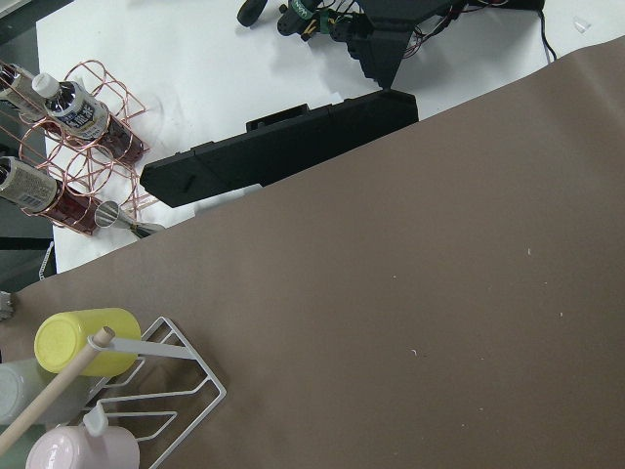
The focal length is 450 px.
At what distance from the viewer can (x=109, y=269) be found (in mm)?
629

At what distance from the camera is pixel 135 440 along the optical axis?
18.52 inches

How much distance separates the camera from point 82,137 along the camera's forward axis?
27.29 inches

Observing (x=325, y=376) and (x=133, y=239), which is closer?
(x=325, y=376)

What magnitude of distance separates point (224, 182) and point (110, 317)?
0.261 metres

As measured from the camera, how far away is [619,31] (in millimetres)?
642

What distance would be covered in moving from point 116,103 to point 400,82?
0.532 m

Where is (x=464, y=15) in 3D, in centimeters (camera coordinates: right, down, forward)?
(24.0, -35.2, 71.9)

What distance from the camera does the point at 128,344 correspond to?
0.443 m

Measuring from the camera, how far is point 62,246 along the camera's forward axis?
77.6 centimetres

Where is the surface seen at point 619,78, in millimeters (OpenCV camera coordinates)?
(354, -183, 521)

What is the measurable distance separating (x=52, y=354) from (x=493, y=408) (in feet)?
1.417

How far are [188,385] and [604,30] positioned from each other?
0.749 metres

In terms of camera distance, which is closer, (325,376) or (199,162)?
(325,376)

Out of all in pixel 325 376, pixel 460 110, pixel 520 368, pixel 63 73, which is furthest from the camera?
pixel 63 73

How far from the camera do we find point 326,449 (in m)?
0.488

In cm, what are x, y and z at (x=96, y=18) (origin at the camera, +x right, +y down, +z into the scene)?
(-46.0, -46.5, 95.9)

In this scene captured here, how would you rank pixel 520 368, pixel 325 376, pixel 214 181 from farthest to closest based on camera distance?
pixel 214 181, pixel 325 376, pixel 520 368

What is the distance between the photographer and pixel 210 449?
520 millimetres

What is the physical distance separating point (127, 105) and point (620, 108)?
2.573 feet

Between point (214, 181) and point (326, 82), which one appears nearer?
point (214, 181)

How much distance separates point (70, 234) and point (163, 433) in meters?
0.412

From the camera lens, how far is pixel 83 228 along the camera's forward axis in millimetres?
738
